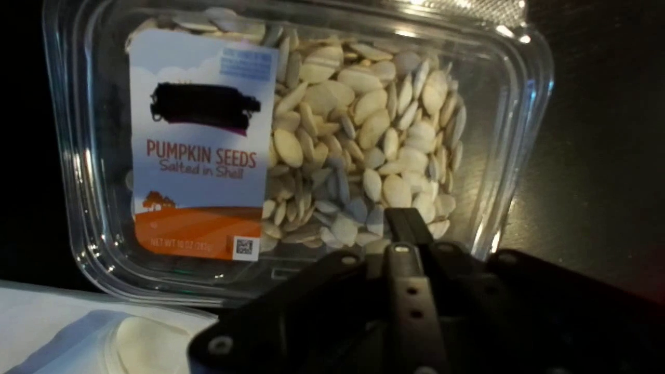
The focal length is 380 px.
* **the spot at (455, 87) camera depth:** 8.1 inches.
* **closer one (the spot at (398, 293), the spot at (410, 79)):** The spot at (398, 293).
* **sensor-to-spot at (474, 167) distance:** 8.9 inches.
* **shallower of the spot at (145, 311) and the spot at (80, 136):** The spot at (80, 136).
* **depth at the spot at (477, 172):** 9.0 inches.
